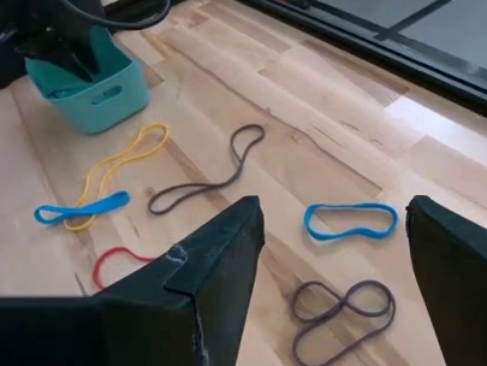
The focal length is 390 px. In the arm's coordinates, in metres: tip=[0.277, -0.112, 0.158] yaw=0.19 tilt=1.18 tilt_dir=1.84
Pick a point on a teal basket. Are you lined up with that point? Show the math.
Teal basket: at (95, 104)
Where the gripper would land if lowered straight down: below the picture
Offset right in the picture ≈ -0.256 m
Offset up in the picture ≈ 0.267 m
Picture right, in the arm's axes = (cos(yaw), sin(yaw)) = (cos(0.19), sin(0.19)) = (0.982, 0.189)
Picture up, in the arm's axes = (-sin(yaw), cos(yaw)) = (-0.189, 0.982)
Move = offset right × picture right + offset up × picture up = -0.256 × (0.982, 0.189) + 0.267 × (-0.189, 0.982) = (-0.302, 0.214) m
Goal = tip + move = (0.277, -0.112) + (-0.302, 0.214) = (-0.025, 0.102) m
Distance to move = √((-0.302)² + 0.214²) = 0.370 m
Lined up (within 0.02 m)? 0.370 ≥ 0.02, so no
